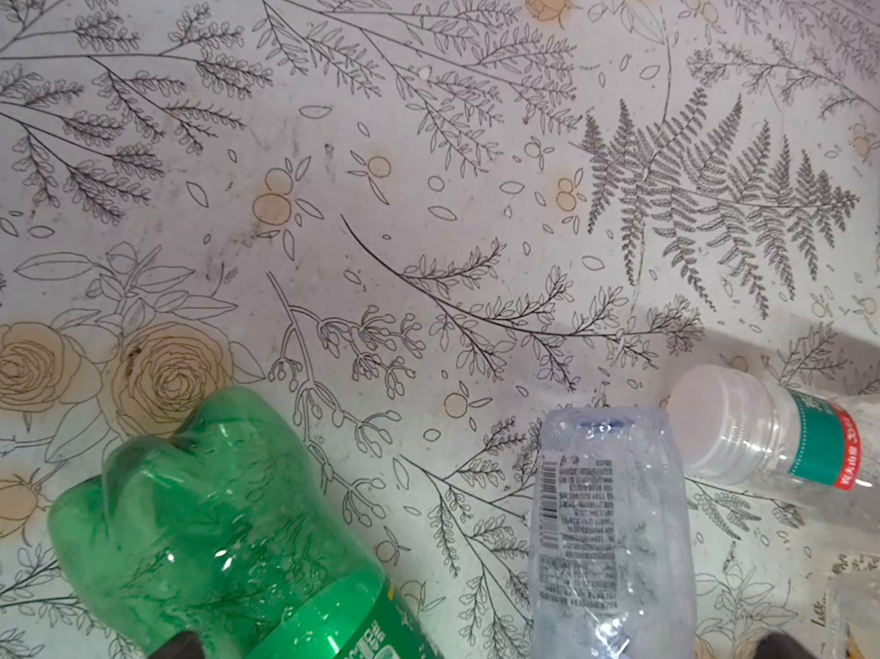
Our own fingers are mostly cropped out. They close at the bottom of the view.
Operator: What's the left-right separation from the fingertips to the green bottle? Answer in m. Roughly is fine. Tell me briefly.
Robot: Close to 0.07 m to the left.
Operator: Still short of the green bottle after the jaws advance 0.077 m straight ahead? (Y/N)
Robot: N
